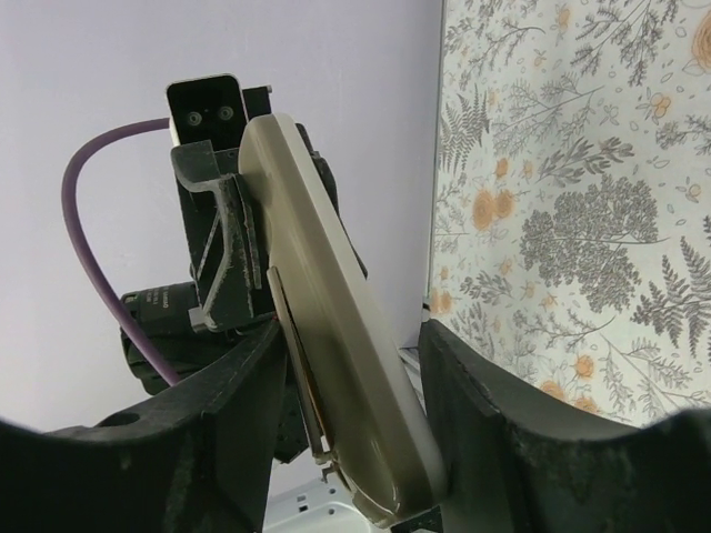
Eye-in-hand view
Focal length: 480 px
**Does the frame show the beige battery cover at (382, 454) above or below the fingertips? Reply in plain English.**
In the frame, the beige battery cover at (382, 454) is below the fingertips.

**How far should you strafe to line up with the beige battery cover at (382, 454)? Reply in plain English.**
About 0.007 metres to the right, I think.

